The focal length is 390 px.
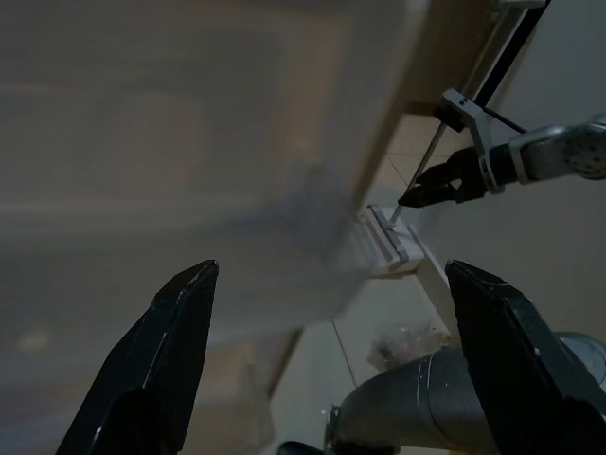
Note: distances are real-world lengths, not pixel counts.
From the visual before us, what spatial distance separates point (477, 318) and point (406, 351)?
0.982m

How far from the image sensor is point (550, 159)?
40.5 centimetres

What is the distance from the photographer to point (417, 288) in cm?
116.9

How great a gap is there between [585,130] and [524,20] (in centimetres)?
59.4

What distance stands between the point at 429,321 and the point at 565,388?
1.091 m

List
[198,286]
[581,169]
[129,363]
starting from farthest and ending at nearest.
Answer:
[581,169] > [198,286] > [129,363]

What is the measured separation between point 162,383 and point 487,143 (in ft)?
1.519

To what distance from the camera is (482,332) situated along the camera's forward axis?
0.291 ft

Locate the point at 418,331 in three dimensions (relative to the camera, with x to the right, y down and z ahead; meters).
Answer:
(0.304, 0.284, 1.049)

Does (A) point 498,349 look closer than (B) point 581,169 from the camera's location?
Yes

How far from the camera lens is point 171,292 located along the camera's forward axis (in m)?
0.088

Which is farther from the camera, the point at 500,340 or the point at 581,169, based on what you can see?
the point at 581,169

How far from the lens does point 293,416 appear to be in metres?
0.844

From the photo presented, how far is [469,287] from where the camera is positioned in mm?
97

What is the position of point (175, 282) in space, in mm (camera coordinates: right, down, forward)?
(-32, 14, 95)

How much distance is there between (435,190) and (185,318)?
1.476 feet

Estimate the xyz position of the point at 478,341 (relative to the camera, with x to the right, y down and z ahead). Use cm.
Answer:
(4.0, 2.7, 9.1)

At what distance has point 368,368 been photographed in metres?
0.953

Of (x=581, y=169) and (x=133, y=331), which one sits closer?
(x=133, y=331)

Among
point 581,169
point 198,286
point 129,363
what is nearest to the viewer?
point 129,363

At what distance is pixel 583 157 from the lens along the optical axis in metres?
0.378

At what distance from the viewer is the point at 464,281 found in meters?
0.100

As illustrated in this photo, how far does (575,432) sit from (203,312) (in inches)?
3.12
